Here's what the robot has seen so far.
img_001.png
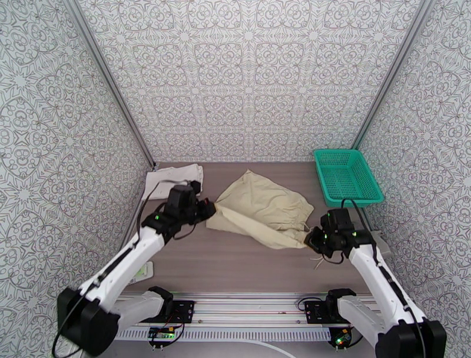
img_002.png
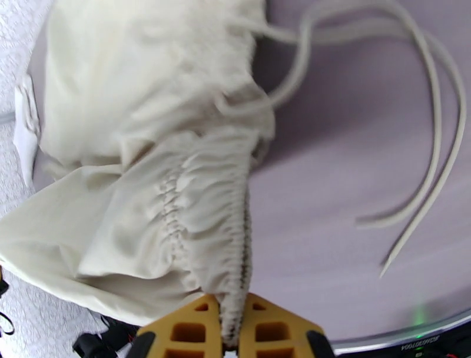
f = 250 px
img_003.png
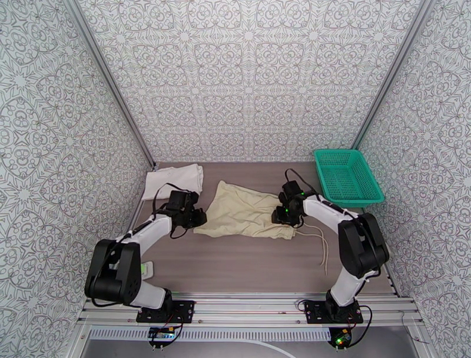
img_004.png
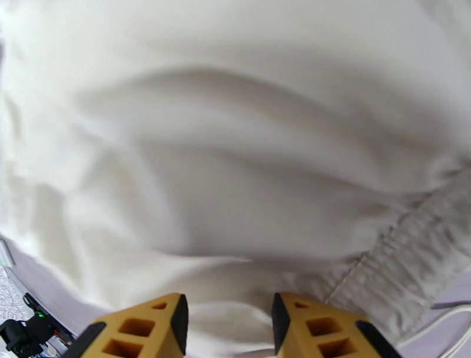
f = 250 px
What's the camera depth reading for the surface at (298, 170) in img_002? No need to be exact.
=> 169 mm
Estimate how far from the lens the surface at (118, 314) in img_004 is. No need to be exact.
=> 66 mm
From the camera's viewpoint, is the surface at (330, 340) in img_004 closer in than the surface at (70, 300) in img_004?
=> Yep
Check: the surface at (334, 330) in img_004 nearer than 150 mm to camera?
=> Yep
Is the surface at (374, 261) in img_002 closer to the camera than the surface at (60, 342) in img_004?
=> Yep
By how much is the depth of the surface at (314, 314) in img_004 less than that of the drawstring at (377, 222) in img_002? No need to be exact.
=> 78 mm
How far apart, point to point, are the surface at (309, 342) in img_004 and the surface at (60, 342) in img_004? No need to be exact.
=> 657 mm
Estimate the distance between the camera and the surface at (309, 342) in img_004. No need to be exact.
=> 55 mm
